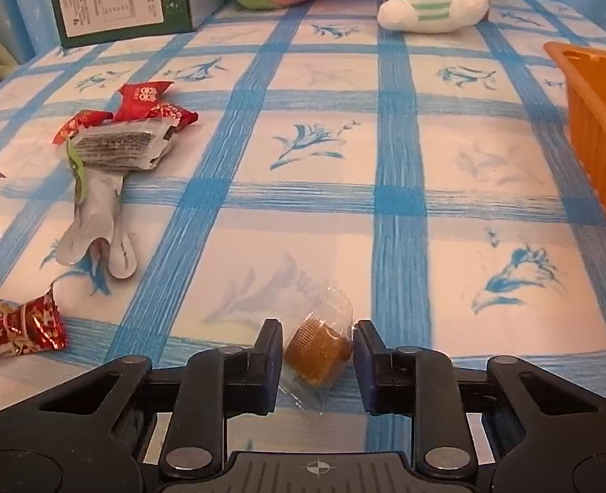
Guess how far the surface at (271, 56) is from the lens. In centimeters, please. 39.9
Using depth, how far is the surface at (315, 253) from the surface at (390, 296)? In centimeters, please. 4.6
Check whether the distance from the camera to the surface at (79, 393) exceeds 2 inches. Yes
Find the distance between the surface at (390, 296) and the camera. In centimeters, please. 20.3
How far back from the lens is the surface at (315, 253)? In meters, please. 0.225
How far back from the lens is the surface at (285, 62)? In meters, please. 0.386
